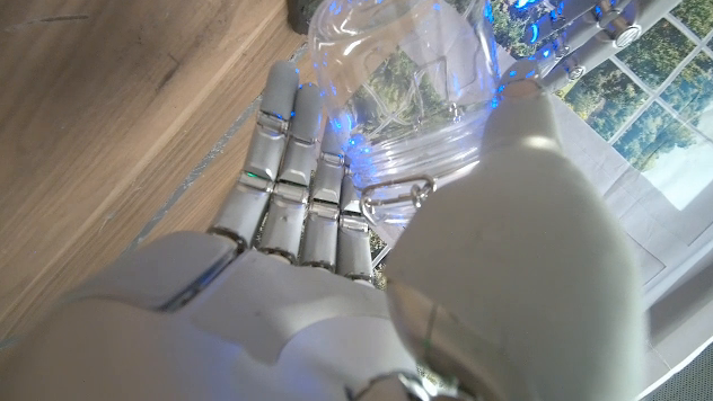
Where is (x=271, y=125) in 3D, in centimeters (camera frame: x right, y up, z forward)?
(-3.7, 3.0, 11.3)

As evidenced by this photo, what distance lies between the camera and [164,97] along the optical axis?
24.5 cm

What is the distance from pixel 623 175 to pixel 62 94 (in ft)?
2.801

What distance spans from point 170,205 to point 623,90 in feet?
2.890

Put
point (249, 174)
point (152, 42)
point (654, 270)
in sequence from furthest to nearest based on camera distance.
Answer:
1. point (654, 270)
2. point (152, 42)
3. point (249, 174)

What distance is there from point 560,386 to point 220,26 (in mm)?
308

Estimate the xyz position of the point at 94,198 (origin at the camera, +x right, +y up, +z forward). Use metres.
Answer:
(-0.271, 0.001, 0.266)

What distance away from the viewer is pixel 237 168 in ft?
1.434

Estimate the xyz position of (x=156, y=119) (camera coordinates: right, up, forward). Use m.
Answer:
(-0.197, 0.073, 0.255)

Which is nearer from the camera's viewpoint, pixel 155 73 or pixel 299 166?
pixel 299 166

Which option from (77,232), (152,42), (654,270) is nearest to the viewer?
(152,42)

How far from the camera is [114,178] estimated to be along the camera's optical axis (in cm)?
26.8

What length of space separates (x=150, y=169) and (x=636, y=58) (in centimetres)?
89.5

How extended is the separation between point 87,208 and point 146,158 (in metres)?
0.074

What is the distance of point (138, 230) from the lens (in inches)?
13.98

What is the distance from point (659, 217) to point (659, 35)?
0.353 meters

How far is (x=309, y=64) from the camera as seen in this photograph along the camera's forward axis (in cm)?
38.0

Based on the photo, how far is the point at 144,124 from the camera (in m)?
0.250

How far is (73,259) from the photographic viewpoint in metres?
0.307

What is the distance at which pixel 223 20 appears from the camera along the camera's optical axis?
0.236 m

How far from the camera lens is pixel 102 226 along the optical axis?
0.995ft

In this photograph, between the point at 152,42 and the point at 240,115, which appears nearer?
the point at 152,42

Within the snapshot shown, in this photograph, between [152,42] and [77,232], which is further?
[77,232]
